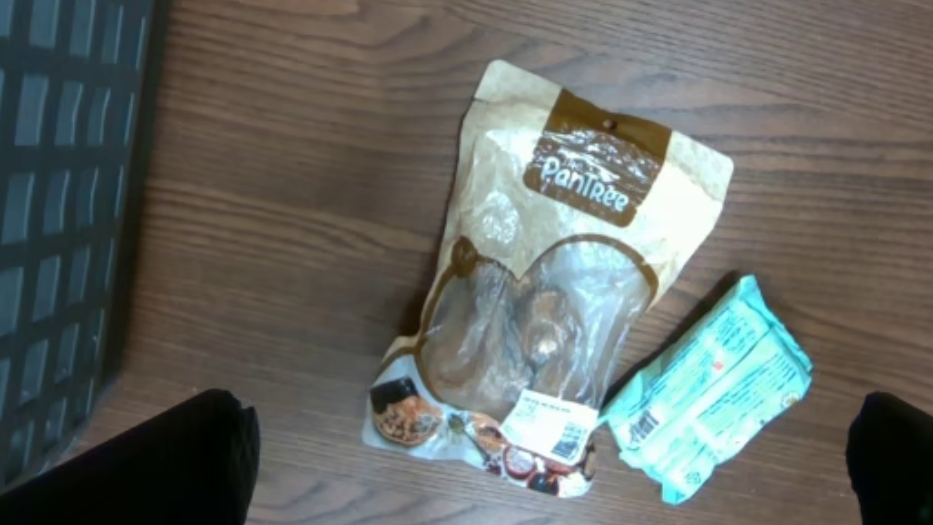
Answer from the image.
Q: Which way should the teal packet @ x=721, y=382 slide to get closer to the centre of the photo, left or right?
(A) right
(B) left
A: B
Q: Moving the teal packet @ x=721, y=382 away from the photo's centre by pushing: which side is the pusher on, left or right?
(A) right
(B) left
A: B
